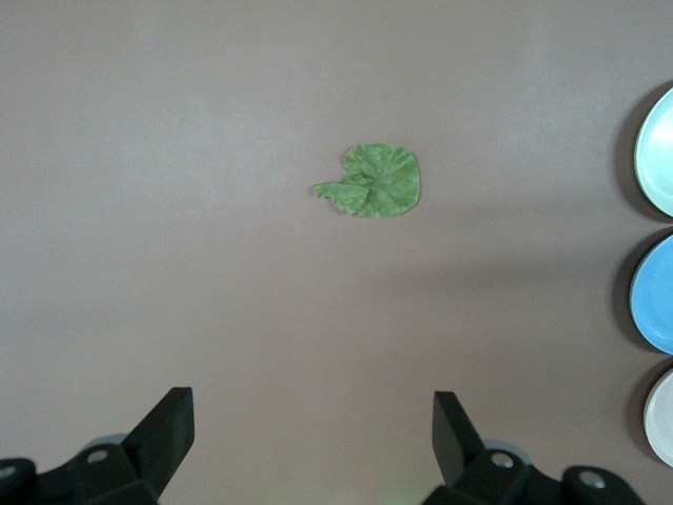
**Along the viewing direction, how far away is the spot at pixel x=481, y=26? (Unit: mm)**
540

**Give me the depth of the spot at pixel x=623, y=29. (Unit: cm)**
53.8

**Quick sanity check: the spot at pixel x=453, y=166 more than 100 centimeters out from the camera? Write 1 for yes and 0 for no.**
0

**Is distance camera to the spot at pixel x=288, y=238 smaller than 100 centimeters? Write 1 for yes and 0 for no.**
1

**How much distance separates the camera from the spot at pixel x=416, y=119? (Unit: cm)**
56.2

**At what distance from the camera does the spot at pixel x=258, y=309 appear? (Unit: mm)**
613

